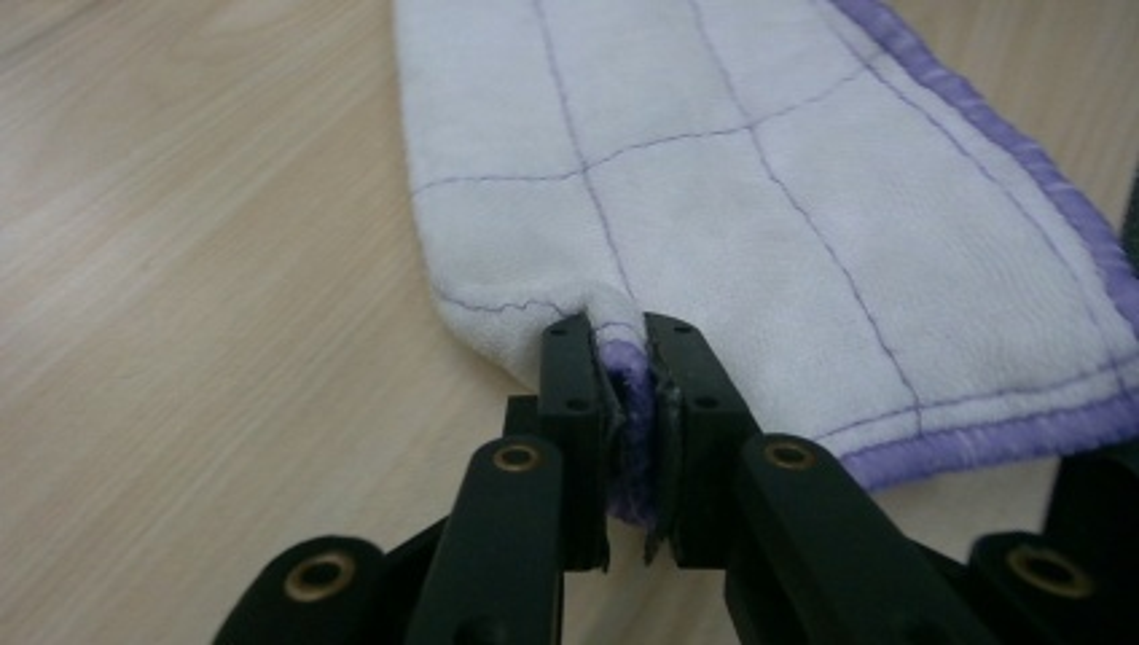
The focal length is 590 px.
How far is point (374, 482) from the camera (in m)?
0.11
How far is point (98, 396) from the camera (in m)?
0.13
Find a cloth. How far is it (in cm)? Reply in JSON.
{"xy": [726, 165], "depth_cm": 13.9}
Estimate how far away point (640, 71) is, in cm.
16.4
